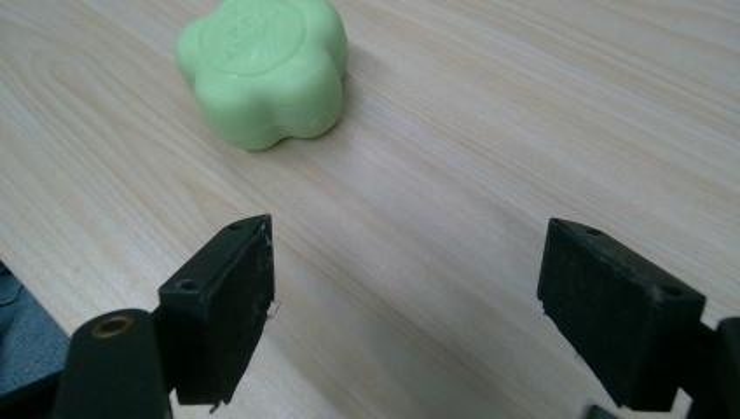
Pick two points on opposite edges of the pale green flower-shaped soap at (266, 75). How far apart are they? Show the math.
True size: about 6.1 cm
Edges: (182, 75), (342, 75)
Size in the image = 342 - 182 = 160 px
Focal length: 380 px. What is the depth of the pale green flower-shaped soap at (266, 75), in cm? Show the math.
Distance from the camera = focal length * true size / size in the image = 380 * 6.1 / 160 = 14.5 cm
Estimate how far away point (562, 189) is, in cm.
14.4
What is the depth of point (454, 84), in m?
0.17
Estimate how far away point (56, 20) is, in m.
0.20
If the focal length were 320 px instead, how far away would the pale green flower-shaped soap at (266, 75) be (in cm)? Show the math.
Distance from the camera = focal length * true size / size in the image = 320 * 6.1 / 160 = 12.2 cm
